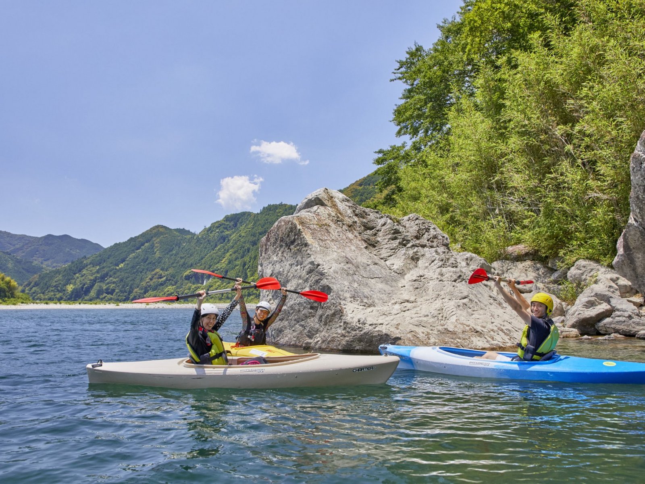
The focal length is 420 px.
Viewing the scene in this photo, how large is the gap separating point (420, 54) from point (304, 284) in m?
22.0

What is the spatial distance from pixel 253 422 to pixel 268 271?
5795 mm

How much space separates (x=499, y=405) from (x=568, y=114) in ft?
37.1

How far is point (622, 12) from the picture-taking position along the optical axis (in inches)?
452

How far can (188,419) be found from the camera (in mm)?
4234

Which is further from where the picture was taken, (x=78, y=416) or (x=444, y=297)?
(x=444, y=297)

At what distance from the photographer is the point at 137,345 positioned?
11648mm

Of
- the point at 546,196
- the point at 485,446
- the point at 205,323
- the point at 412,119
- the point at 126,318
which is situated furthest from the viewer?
the point at 126,318

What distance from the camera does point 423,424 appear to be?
388 centimetres

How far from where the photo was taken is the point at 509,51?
17.4 meters

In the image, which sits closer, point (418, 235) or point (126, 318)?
point (418, 235)

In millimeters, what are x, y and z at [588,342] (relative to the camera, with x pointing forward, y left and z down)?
(9008, -5735, 2158)

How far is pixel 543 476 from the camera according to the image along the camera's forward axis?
2.72 meters

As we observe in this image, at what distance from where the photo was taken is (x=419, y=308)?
8281mm

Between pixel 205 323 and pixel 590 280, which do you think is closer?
pixel 205 323

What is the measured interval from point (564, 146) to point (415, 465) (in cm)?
1286

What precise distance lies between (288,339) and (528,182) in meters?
9.33

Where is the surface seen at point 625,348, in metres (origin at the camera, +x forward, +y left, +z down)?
(7.90, -5.71, 2.01)

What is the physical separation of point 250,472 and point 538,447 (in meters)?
2.22

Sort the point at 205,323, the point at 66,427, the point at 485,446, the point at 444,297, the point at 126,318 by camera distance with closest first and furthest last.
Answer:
1. the point at 485,446
2. the point at 66,427
3. the point at 205,323
4. the point at 444,297
5. the point at 126,318

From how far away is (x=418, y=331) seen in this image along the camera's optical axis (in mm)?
7812

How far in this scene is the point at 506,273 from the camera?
1342 centimetres

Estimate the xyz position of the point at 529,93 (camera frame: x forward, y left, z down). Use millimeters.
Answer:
(12961, -6428, -4604)
